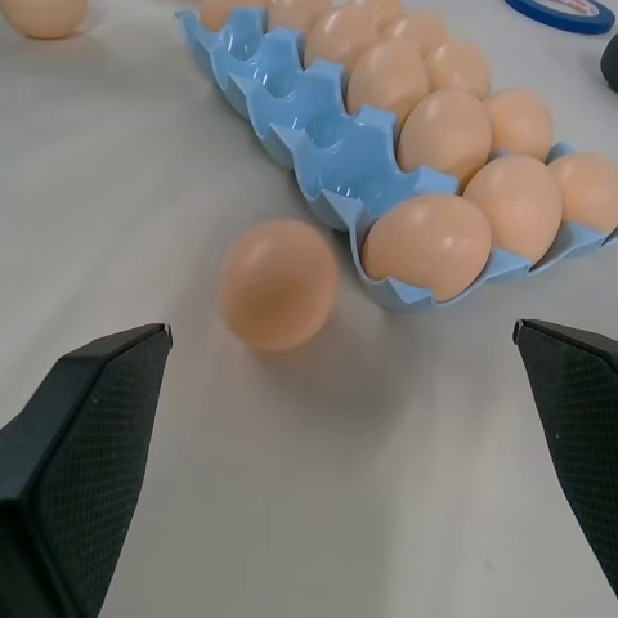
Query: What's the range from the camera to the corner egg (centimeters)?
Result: About 16.0 centimeters.
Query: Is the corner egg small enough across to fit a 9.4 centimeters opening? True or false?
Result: True.
